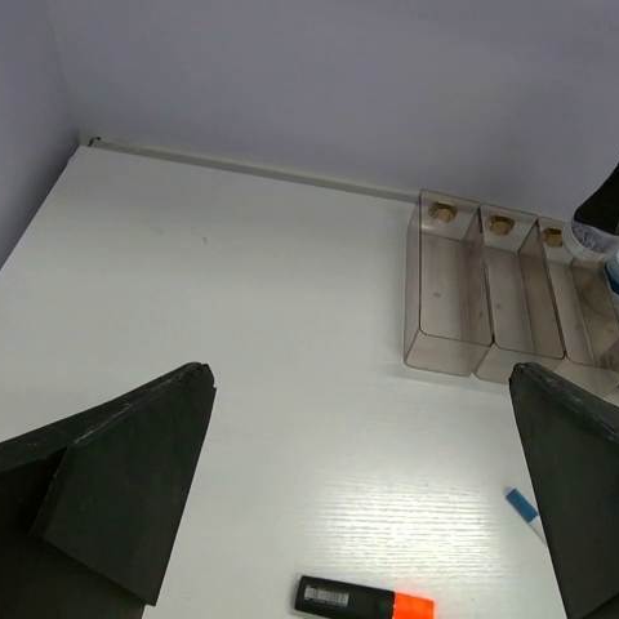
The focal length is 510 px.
Exercise: find the lateral displacement from the fingertips to the orange highlighter at 323,599.
A: 36 mm to the right
B: 36 mm to the left
Answer:
B: 36 mm to the left
distance camera the orange highlighter at 323,599
A: 369 mm
B: 261 mm
Answer:
A: 369 mm
